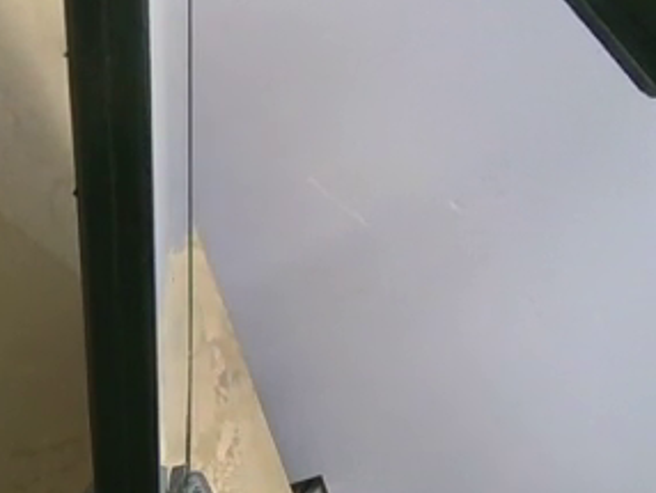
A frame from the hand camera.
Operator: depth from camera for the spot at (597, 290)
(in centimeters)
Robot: 63.2
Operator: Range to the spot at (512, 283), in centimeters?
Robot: 64.3
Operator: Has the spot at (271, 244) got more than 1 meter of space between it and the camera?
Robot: nope
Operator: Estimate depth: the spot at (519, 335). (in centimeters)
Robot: 64.5
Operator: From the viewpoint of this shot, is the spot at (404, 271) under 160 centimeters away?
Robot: yep
